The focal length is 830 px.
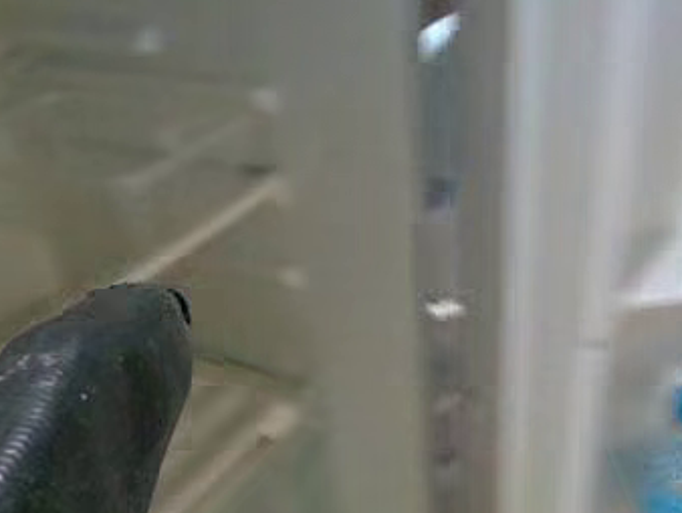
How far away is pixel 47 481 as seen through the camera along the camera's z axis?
66 millimetres

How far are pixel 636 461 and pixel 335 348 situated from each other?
21.7 cm

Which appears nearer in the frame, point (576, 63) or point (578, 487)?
point (576, 63)

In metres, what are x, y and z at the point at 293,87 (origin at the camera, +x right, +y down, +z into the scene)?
(-0.026, -0.096, 0.477)

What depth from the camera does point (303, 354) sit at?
0.586 meters

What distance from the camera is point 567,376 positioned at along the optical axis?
1.433 feet

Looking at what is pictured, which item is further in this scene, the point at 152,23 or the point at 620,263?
the point at 152,23

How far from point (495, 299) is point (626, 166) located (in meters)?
0.147

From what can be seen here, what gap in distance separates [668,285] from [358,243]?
18.6 cm

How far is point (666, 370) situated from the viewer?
0.517 metres

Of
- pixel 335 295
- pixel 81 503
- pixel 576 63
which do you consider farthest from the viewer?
pixel 335 295

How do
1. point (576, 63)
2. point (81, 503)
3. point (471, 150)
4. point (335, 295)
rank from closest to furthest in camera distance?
point (81, 503) < point (576, 63) < point (471, 150) < point (335, 295)

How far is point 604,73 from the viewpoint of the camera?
34.0cm

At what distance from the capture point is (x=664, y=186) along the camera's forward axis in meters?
0.445

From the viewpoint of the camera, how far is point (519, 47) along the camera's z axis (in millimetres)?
401

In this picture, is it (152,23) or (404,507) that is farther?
(404,507)

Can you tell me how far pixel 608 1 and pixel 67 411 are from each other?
1.013ft

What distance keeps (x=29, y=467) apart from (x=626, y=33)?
0.317m

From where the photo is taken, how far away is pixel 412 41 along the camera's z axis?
1.409ft

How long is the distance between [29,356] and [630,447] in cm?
52.9

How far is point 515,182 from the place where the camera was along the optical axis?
0.438 meters

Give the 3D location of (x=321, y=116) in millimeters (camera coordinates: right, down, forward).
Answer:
(-10, -80, 478)

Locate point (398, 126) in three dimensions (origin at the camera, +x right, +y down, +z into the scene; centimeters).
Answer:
(3.3, -7.2, 45.9)
